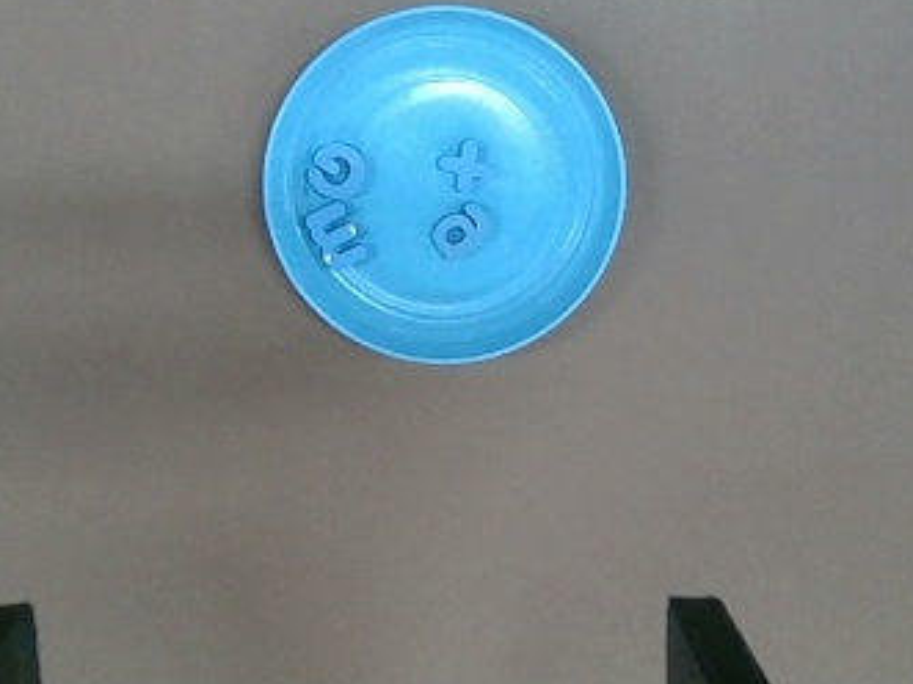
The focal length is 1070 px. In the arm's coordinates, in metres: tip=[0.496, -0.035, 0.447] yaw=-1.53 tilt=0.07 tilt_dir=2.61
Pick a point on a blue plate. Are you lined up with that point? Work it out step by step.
Blue plate: pixel (445, 164)
Where the gripper would land: (426, 197)
Offset right in the image ≈ 0.011 m
Offset up in the image ≈ 0.019 m
Image right, in the arm's axes = (cos(yaw), sin(yaw)) = (cos(-1.53), sin(-1.53)) = (0.041, -0.999)
Image up, in the arm's axes = (-sin(yaw), cos(yaw)) = (0.999, 0.041)
Move = offset right · image right + offset up · image up = 0.011 · (0.041, -0.999) + 0.019 · (0.999, 0.041) = (0.019, -0.010) m
Goal = tip + move = (0.496, -0.035) + (0.019, -0.010) = (0.515, -0.045) m
Distance to move = √(0.019² + (-0.010)²) = 0.021 m
Lined up (within 0.02 m)? 0.021 ≥ 0.02, so no
